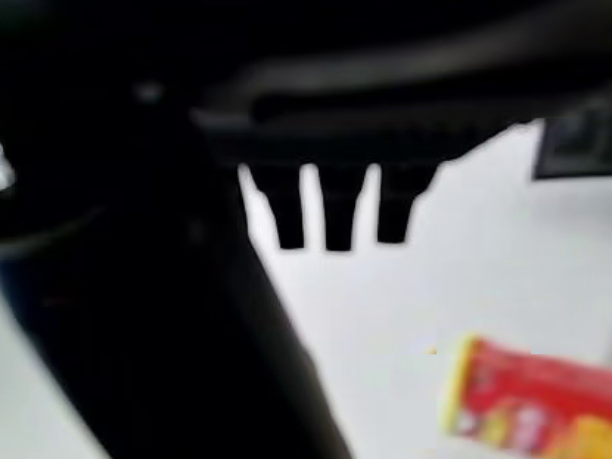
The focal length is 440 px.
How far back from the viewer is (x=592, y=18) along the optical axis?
4.9 centimetres

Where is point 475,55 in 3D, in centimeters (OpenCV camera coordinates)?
(2.0, -2.1, 5.3)

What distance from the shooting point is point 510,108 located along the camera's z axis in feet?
0.198

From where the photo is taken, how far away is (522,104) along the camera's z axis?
6.0 centimetres

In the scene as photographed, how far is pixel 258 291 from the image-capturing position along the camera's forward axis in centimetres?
6.4

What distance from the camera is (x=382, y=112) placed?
6.1 cm

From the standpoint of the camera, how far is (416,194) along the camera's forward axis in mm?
122

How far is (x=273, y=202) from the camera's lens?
159 mm

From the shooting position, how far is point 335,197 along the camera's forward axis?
0.137 m

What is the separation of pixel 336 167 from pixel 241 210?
34 millimetres

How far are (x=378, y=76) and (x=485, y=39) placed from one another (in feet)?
0.043

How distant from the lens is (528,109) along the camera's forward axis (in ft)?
0.199

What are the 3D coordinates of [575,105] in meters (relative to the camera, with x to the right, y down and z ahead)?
(0.038, -0.018, 0.061)

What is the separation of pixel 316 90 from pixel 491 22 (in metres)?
0.022

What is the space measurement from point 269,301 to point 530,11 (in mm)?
49

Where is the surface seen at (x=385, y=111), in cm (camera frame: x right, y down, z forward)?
(1.1, -1.6, 6.1)

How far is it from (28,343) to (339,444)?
4.9cm
